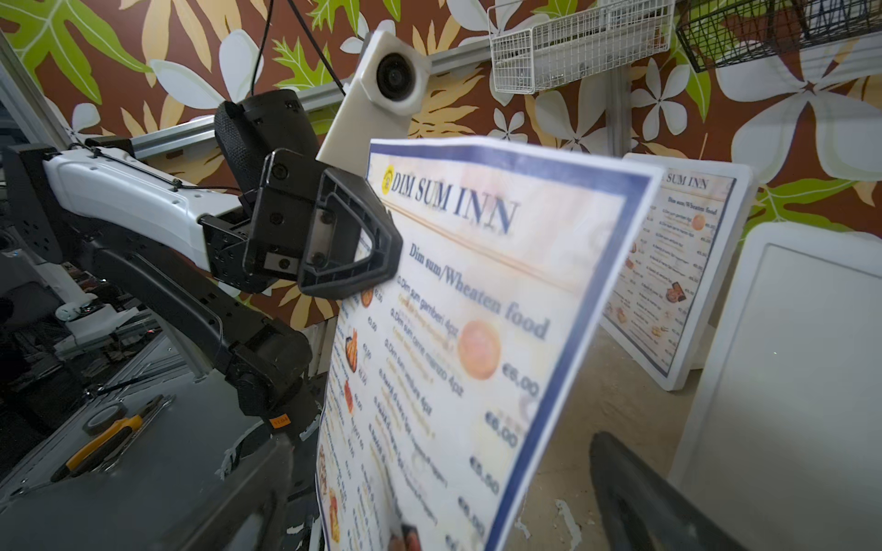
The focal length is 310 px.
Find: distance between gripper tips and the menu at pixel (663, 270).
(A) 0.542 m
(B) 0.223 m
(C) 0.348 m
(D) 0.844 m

(C)

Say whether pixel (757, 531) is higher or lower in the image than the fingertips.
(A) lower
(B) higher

(A)

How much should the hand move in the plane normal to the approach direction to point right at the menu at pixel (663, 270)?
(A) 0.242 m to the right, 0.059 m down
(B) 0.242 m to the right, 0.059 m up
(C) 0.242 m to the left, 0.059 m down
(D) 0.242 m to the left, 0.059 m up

(A)

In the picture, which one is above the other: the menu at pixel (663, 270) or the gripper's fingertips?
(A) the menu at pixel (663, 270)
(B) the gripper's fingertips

(A)

